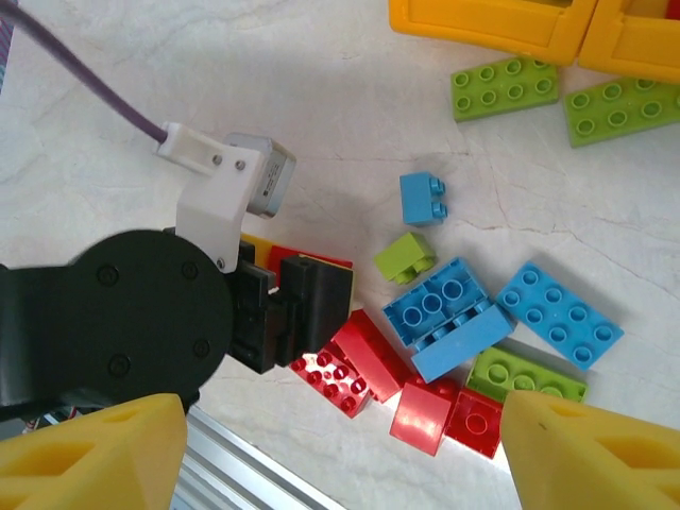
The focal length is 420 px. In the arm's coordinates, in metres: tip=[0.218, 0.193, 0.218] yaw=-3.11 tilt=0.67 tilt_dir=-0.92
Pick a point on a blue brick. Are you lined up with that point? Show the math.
Blue brick: at (554, 312)
Where the gripper would land if it went straight down: (462, 331)
Gap right in the picture ≈ 0.051 m
Gap up in the picture ≈ 0.011 m
Picture right, in the arm's axes = (cos(yaw), sin(yaw)) = (cos(-3.11), sin(-3.11)) = (-1.000, -0.032)
Picture up, in the arm's axes = (-sin(yaw), cos(yaw)) = (0.032, -1.000)
Move = gap right × picture right + gap up × picture up = 0.051 × (-1.000, -0.032) + 0.011 × (0.032, -1.000) = (-0.051, -0.013) m
Goal = tip + move = (0.218, 0.193) + (-0.051, -0.013) = (0.167, 0.180) m
Distance to move = √((-0.051)² + (-0.013)²) = 0.053 m
Lined up (within 0.02 m)? 0.053 ≥ 0.02, so no
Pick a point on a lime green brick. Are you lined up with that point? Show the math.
Lime green brick: at (515, 84)
Where the gripper would land if it went straight down: (462, 331)
Gap right in the picture ≈ 0.036 m
Gap up in the picture ≈ 0.154 m
Picture right, in the arm's axes = (cos(yaw), sin(yaw)) = (cos(-3.11), sin(-3.11)) = (-1.000, -0.032)
Picture up, in the arm's axes = (-sin(yaw), cos(yaw)) = (0.032, -1.000)
Move = gap right × picture right + gap up × picture up = 0.036 × (-1.000, -0.032) + 0.154 × (0.032, -1.000) = (-0.031, -0.155) m
Goal = tip + move = (0.218, 0.193) + (-0.031, -0.155) = (0.187, 0.038) m
Distance to move = √((-0.031)² + (-0.155)²) = 0.158 m
Lined up (within 0.02 m)? 0.158 ≥ 0.02, so no
